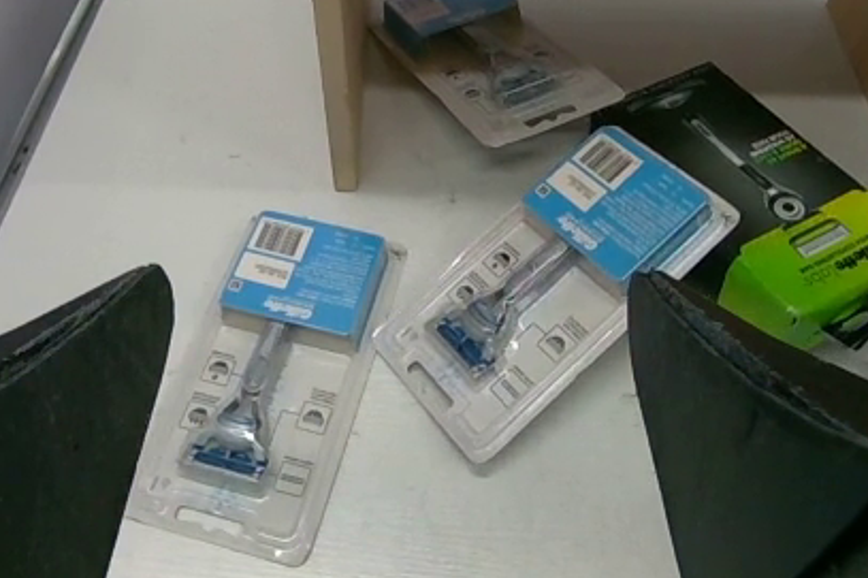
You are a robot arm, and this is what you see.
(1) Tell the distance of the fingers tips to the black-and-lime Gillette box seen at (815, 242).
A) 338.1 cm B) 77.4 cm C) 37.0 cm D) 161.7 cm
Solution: C
